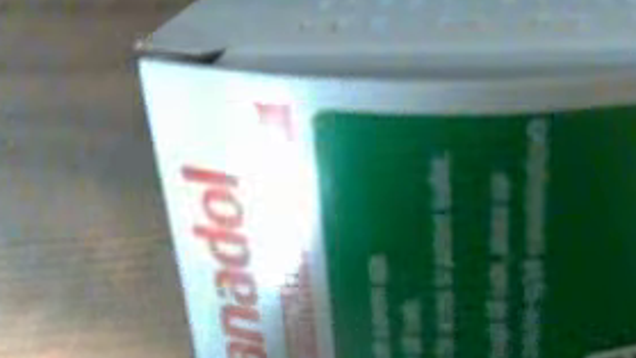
Point (318, 28) vs point (135, 283): is the first one nearer the camera?
Answer:
yes
How far back from the lens is point (62, 192)? Measure in meters. A rough figure will do.
Answer:
That's 0.10 m.
Measure how far point (135, 283) and point (267, 261) are from each other. Measure in meters. A rough figure will do.
Answer:
Straight line: 0.04 m.
Report the depth value at point (416, 318). Measure in meters. A rough figure will do.
Answer:
I'd estimate 0.06 m.
Depth to point (286, 290), please. Measure in meters. A rough figure will do.
Answer:
I'd estimate 0.06 m.
